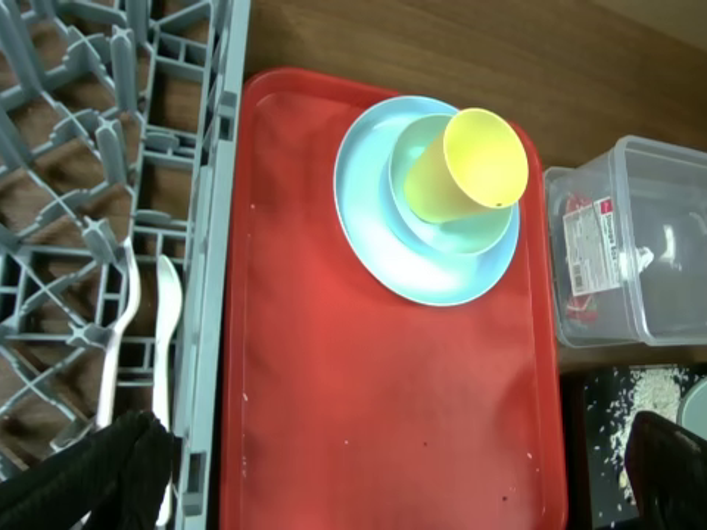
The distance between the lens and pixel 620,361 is 482mm.
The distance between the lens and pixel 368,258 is 386mm.
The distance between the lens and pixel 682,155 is 418mm.
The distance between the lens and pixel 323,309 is 372mm.
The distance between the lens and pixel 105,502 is 83mm.
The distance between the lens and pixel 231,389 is 330mm.
